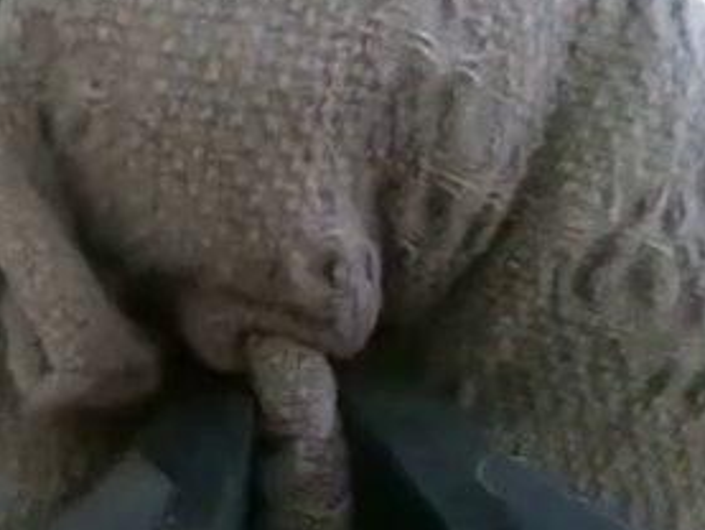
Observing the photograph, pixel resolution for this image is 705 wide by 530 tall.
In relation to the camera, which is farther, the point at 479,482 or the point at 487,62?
the point at 487,62

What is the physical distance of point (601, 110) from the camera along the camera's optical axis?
3.95 inches

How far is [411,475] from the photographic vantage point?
7.3 centimetres

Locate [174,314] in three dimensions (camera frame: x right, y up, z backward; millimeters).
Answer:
(-21, -6, -93)

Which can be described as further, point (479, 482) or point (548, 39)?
point (548, 39)

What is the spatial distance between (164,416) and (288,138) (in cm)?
3.1

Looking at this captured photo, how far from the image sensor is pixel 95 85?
84mm

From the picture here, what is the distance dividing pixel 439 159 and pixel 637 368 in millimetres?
33

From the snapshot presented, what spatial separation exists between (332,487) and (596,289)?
0.04 metres

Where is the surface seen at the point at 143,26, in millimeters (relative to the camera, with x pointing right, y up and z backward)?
(-22, 25, -84)

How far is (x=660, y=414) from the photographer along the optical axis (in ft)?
0.33

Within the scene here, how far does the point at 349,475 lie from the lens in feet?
0.28

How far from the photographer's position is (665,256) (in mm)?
99

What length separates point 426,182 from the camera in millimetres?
94

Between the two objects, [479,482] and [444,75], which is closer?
[479,482]

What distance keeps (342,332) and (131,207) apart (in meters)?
0.03

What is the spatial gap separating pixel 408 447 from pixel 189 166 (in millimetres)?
36

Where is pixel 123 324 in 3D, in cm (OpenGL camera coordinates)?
(-2.5, -0.7, -8.9)

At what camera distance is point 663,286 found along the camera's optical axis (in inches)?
3.90

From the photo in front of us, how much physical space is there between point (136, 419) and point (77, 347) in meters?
0.01

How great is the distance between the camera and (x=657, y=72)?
0.10 m
